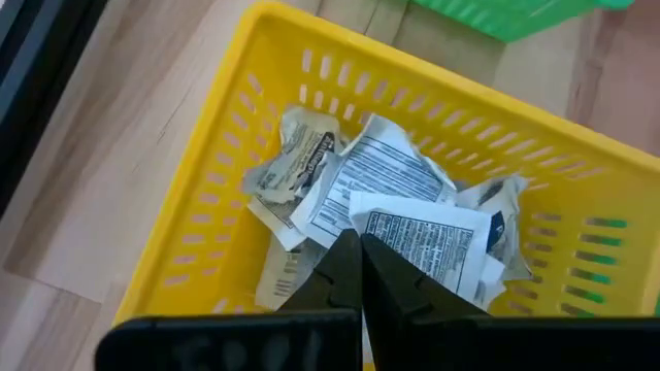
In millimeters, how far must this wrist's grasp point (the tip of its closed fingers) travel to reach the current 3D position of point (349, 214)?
14

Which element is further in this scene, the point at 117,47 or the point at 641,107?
the point at 641,107

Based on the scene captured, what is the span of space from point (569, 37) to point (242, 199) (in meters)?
0.19

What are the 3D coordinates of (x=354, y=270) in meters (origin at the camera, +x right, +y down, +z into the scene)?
(0.005, 0.019, 0.077)

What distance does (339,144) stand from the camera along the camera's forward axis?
137 millimetres

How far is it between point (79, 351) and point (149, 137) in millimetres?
98

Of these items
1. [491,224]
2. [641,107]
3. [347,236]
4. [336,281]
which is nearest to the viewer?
[336,281]

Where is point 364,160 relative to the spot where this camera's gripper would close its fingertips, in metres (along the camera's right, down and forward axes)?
(0.002, -0.030, 0.015)

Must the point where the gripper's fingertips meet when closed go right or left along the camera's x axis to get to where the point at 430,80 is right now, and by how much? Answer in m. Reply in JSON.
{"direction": "right", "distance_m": 0.022}

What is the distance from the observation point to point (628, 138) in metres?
0.18

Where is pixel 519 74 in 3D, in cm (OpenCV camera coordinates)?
(9.9, -6.1, 17.6)

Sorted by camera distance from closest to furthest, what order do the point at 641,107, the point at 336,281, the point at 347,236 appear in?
the point at 336,281
the point at 347,236
the point at 641,107

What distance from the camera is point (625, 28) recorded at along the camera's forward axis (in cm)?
18.1

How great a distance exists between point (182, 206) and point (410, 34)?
0.14 m

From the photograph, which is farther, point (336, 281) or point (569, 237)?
point (569, 237)

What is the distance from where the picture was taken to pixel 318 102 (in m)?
0.14

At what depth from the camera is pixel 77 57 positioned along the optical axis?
0.493ft

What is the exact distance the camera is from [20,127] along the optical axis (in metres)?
0.14

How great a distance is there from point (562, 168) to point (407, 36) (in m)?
0.10

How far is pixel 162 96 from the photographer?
0.506 feet

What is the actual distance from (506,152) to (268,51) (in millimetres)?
98

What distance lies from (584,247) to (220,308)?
5.89 inches

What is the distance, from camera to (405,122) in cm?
13.5

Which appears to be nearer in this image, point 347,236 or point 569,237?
point 347,236

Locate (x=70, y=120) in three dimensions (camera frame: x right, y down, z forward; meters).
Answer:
(-0.119, -0.031, 0.150)

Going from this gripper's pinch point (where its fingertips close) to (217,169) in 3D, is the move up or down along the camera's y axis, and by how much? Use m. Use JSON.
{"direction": "up", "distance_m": 0.025}

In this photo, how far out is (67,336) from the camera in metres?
0.14
